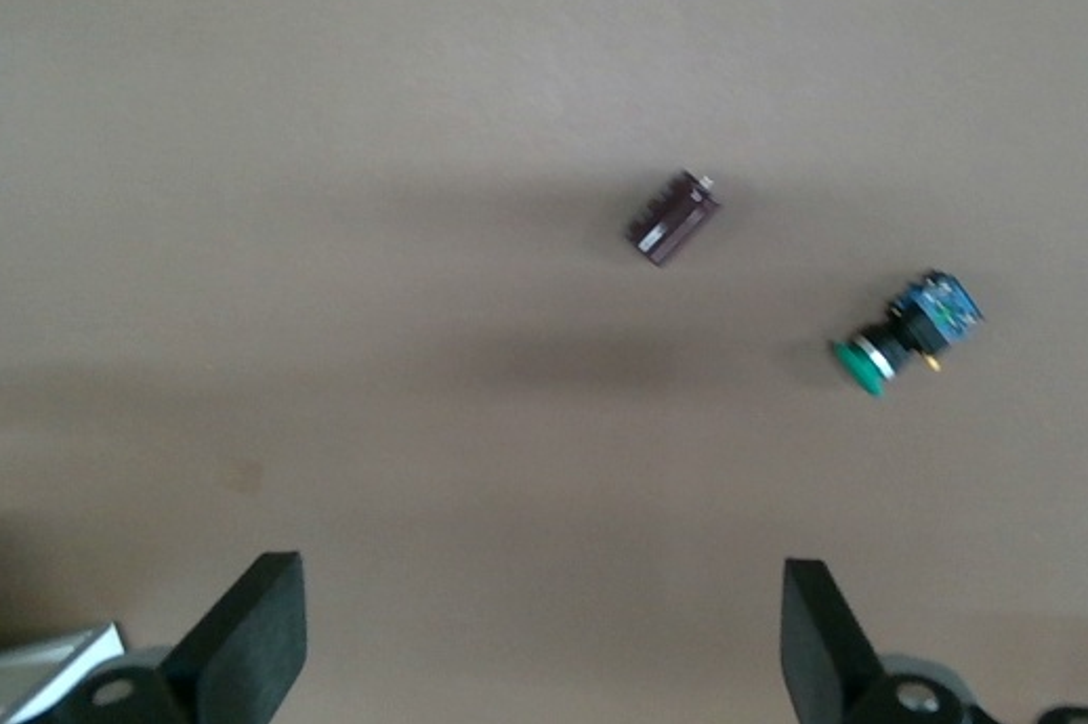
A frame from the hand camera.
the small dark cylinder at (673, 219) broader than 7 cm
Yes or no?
No.
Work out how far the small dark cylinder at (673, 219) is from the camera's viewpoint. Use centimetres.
Approximately 45.6 cm.
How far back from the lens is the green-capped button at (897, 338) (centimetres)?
Approximately 46.8 cm.
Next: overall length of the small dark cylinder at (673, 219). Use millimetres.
Approximately 57 mm.
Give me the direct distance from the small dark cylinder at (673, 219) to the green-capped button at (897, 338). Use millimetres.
Approximately 148 mm.
